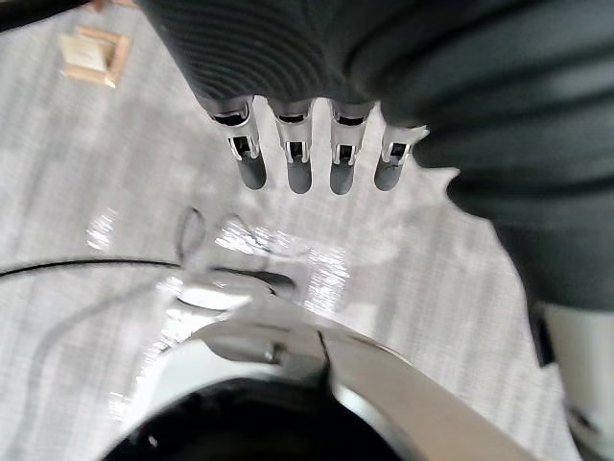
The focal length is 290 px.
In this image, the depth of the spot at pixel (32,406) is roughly 0.562m.
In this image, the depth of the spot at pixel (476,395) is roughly 0.594m.
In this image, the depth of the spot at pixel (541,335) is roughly 0.073m.
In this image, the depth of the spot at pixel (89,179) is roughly 0.584m.
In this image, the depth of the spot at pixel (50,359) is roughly 0.568m.
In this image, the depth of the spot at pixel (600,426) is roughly 0.072m.
